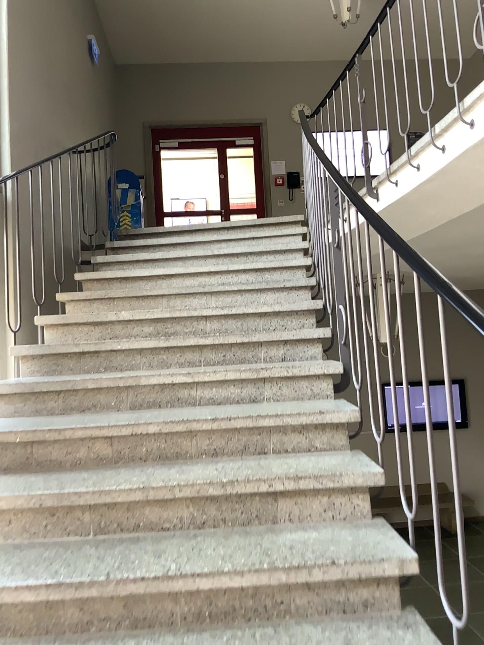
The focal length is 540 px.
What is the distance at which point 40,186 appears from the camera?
360 centimetres

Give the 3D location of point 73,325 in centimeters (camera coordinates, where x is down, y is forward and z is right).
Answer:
(5, 305, -95)

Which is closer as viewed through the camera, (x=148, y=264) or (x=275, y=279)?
(x=275, y=279)

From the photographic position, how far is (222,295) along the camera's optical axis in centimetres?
325

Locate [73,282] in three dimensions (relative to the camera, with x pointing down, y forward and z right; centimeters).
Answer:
(-22, 352, -110)

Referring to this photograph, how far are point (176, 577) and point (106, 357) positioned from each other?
4.95 ft

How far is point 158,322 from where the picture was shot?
117 inches

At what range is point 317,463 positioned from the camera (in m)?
1.85

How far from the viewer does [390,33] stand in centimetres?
317

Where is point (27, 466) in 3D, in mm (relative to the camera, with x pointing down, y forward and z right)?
(576, 2053, -815)

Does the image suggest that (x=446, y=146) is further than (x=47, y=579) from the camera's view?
Yes

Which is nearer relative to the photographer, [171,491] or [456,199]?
[171,491]

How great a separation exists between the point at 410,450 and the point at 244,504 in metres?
0.57

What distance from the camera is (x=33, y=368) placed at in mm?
2701

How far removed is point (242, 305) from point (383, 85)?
5.45ft

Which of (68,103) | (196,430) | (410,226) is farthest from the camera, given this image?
(68,103)

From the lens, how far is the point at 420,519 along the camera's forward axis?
153cm

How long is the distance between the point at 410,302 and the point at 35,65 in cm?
386

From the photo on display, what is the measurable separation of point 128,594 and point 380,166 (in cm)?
296

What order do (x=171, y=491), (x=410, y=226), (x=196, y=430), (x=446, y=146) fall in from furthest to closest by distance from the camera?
(x=410, y=226) > (x=446, y=146) > (x=196, y=430) > (x=171, y=491)

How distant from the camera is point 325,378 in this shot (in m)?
2.39

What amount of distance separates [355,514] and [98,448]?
979 millimetres

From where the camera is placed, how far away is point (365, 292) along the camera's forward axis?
194 cm
